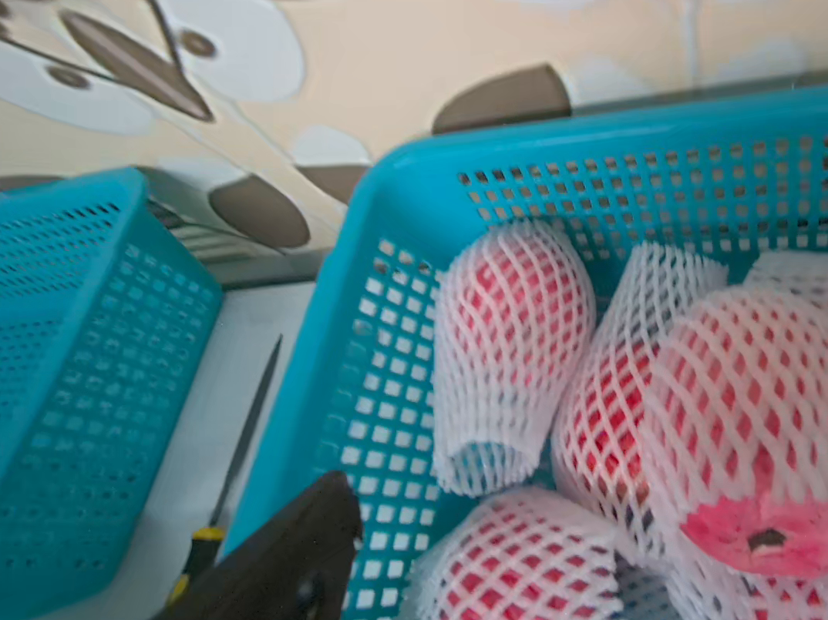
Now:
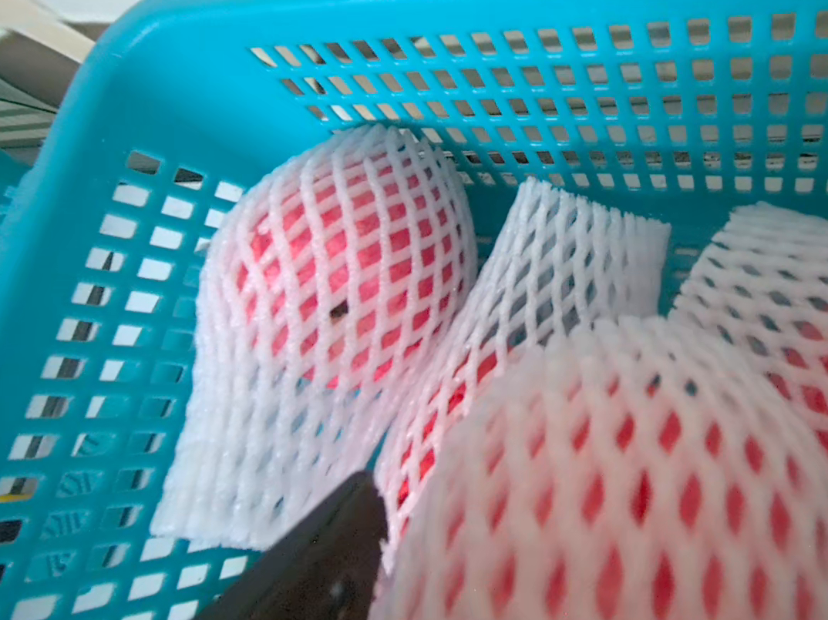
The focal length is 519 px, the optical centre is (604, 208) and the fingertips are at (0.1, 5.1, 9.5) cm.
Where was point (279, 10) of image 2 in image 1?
[481, 150]
